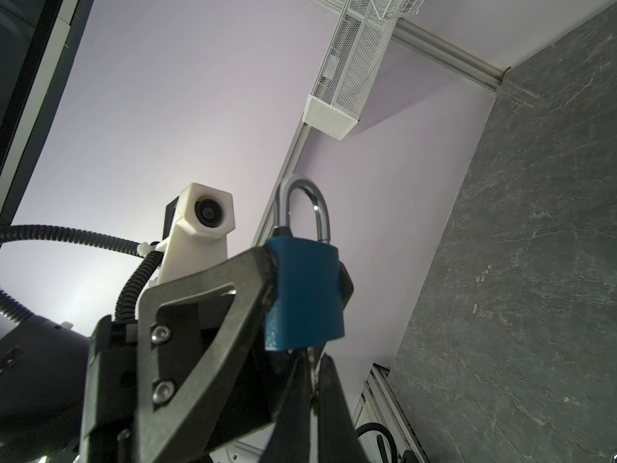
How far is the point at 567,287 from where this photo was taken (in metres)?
0.302

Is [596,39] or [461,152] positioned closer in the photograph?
[596,39]

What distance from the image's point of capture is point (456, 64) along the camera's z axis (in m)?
0.608

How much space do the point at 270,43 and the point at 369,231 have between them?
48.3 cm

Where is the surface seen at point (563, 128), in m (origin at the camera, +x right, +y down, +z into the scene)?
(0.383, -0.145, 0.378)

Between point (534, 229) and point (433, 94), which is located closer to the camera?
point (534, 229)

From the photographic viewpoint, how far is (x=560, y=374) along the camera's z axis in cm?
28.2

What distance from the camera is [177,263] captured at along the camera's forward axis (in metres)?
0.165

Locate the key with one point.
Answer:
(313, 381)

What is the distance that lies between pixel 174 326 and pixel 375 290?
594mm

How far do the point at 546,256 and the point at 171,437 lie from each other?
1.446 ft

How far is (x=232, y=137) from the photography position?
0.611 metres

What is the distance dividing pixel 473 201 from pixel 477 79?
320 millimetres

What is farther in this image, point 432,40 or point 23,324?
point 432,40

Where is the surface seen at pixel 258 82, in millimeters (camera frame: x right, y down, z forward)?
(-116, -330, 606)

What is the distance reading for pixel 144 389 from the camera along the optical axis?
0.103 m

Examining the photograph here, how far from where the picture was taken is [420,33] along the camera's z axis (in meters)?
0.594

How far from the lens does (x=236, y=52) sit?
0.600 metres
